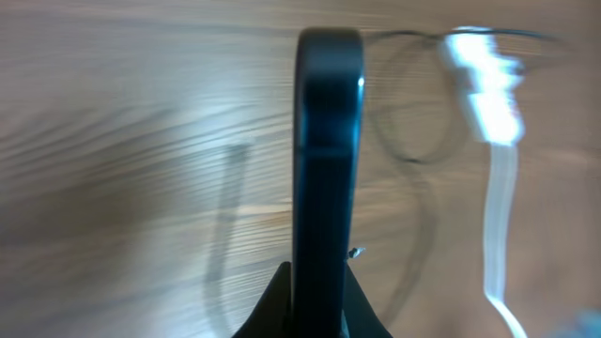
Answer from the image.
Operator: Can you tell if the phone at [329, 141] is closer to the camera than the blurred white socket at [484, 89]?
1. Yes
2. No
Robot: 1
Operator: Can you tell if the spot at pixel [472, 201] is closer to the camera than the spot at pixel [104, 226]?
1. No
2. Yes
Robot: 1
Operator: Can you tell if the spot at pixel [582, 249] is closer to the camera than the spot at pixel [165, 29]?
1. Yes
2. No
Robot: 2
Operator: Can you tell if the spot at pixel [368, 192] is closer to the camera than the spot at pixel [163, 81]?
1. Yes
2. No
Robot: 2
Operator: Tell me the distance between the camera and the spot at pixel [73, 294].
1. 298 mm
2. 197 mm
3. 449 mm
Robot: 1
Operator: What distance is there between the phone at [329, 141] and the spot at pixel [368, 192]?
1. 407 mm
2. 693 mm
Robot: 1
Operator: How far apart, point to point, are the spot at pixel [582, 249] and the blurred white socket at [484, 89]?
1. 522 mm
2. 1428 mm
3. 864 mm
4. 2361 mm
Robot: 1
